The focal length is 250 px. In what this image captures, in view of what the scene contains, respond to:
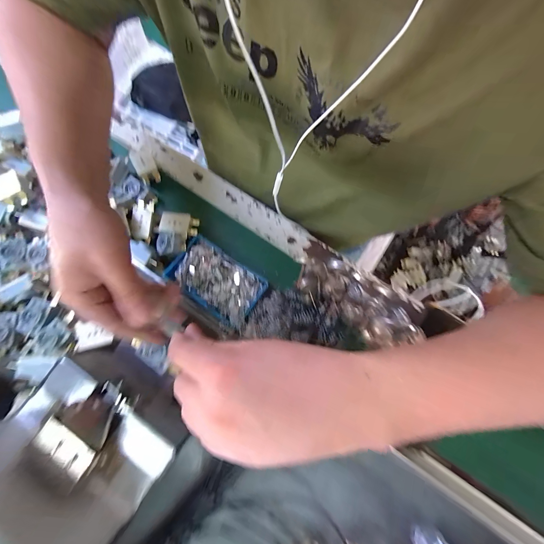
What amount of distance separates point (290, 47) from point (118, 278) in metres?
0.226

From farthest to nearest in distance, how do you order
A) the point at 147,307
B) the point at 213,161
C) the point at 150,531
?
the point at 213,161
the point at 150,531
the point at 147,307

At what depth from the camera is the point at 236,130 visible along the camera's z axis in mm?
325

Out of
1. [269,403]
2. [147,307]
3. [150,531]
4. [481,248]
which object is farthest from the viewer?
[481,248]

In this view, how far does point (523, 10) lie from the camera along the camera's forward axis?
0.413 ft

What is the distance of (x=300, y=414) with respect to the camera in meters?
0.143

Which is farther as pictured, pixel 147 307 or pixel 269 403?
pixel 147 307

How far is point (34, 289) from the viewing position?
28.0 cm

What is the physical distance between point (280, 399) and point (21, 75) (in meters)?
0.340

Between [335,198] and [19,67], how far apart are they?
32.9 centimetres

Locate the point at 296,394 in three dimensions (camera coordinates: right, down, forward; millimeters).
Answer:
(15, 71, 145)

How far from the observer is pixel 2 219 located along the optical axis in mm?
292

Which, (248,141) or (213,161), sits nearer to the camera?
(248,141)

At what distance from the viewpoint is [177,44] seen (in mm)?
259

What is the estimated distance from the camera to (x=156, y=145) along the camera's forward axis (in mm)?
383

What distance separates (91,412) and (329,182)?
1.070 feet

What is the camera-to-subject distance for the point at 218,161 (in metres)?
0.388

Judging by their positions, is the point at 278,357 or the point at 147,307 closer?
the point at 278,357

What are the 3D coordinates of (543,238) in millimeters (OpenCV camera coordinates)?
(180, -22, 171)

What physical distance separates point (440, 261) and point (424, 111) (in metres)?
0.757

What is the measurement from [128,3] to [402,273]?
33.54 inches

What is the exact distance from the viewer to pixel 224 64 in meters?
0.245

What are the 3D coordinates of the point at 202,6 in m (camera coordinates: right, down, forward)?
(-0.055, -0.209, 0.206)
